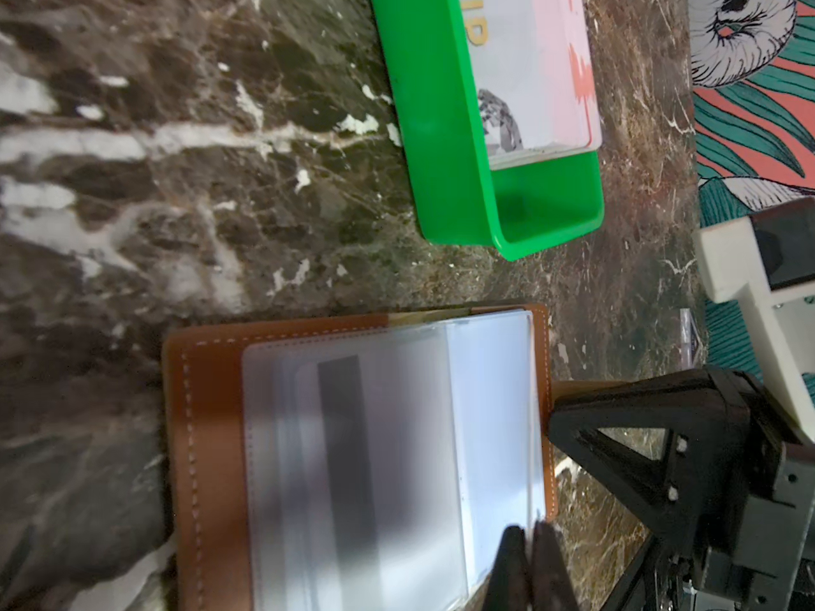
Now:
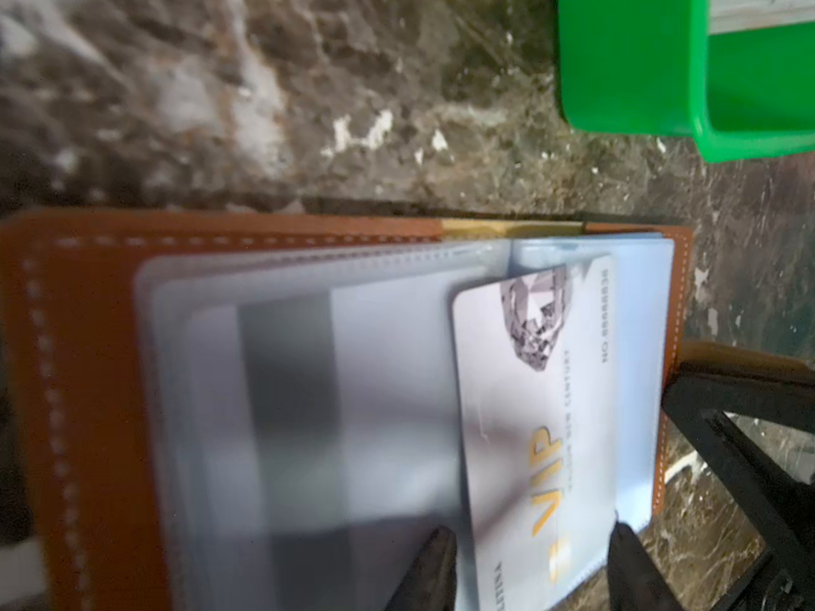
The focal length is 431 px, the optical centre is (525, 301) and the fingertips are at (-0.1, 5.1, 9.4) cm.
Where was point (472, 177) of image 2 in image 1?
[366, 288]
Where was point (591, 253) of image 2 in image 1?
[474, 326]
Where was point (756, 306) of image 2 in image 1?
[596, 335]
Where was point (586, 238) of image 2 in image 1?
[473, 316]
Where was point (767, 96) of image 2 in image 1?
[557, 197]
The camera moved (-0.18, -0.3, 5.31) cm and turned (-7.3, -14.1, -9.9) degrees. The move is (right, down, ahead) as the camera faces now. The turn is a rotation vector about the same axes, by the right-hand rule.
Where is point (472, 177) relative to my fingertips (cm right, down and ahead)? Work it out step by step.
Match in image 1: (366, 288)
Lens distortion: small, but non-square pixels can throw off triangulation
Depth by eye ~ 9.4 cm
Right of the camera ~ -1.2 cm
Down from the camera ~ -2.5 cm
From the fingertips = (right, down, depth) - fingertips = (-1.2, -2.5, 9.4) - (-0.1, 5.1, 9.4) = (-1.1, -7.6, 0.0) cm
Between the fingers? no
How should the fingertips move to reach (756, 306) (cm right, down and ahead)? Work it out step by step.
Match in image 1: (596, 335)
Lens distortion: small
Without the rotation = (596, 335) rotated by (7.3, 14.1, 9.9) degrees = (708, 303)
Parallax in x = 708 - 756 = -48 px
Pixels from centre = 708 - 525 = 183 px
Depth = (focal length * move right - pixels from centre * move ahead) / parallax = (431 * (-0.18) - 183 * 5.31) / (-48) = (-77.58 - 971.73) / (-48) = -1049.31 / (-48) = 21.9 cm
Right of the camera = (x - centre x) * depth / focal length = (756 - 525) * 21.9 / 431 = 11.7 cm
Down from the camera = (y - centre y) * depth / focal length = (306 - 301) * 21.9 / 431 = 0.3 cm
From the fingertips = (right, down, depth) - fingertips = (11.7, 0.3, 21.9) - (-0.1, 5.1, 9.4) = (11.8, -4.8, 12.5) cm
Between the fingers? no
